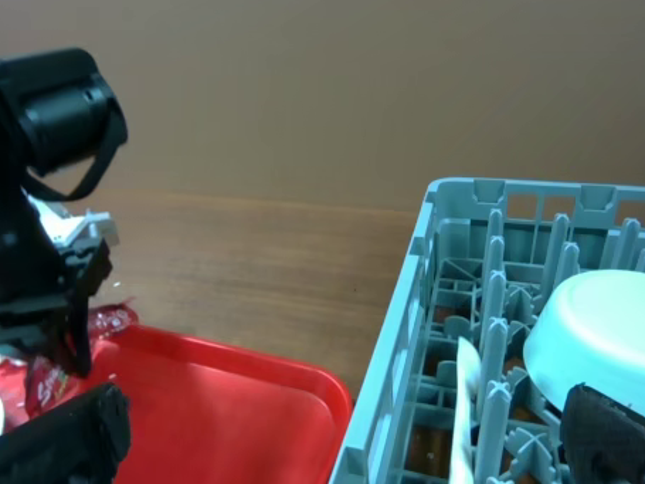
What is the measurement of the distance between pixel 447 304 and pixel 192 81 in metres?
0.47

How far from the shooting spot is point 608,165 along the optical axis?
1.710ft

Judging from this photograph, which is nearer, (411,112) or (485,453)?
(485,453)

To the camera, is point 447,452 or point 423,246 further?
point 423,246

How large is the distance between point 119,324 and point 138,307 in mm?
64

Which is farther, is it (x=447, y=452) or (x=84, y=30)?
(x=84, y=30)

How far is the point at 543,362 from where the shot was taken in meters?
0.26

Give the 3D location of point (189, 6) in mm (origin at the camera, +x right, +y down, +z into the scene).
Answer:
(-173, -307, 604)

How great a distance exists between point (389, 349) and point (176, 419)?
7.19 inches

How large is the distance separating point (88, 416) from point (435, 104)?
21.44 inches

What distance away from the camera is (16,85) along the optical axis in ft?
0.74

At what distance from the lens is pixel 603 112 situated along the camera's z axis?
500 millimetres

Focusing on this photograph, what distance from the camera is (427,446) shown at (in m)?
0.29

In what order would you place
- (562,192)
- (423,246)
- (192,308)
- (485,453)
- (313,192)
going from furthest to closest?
(313,192) > (192,308) > (562,192) > (423,246) > (485,453)

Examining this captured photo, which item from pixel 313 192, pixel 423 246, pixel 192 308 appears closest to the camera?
pixel 423 246

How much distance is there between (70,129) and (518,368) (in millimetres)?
298

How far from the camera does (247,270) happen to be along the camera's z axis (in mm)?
516

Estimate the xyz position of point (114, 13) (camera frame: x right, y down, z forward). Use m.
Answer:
(-0.287, -0.316, 0.643)

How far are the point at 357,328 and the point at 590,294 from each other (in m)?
0.20

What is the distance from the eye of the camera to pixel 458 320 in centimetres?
35.6

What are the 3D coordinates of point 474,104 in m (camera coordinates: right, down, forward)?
(0.183, -0.165, 0.542)

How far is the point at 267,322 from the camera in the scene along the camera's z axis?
0.43 metres

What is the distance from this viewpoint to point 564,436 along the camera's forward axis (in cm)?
9.4
